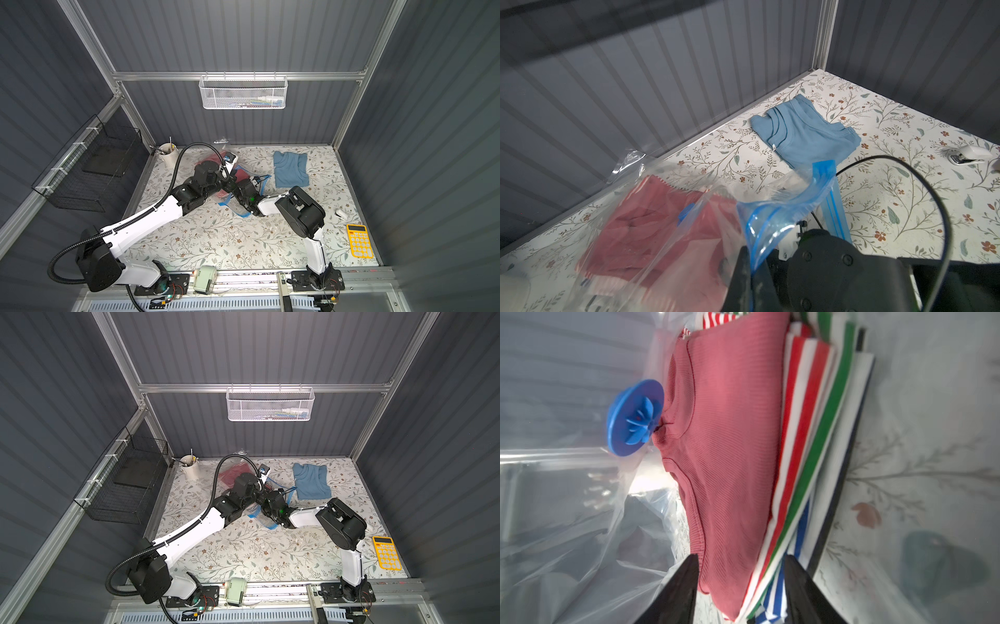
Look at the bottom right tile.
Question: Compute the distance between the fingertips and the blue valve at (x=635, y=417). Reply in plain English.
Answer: The fingertips are 0.103 meters from the blue valve at (x=635, y=417).

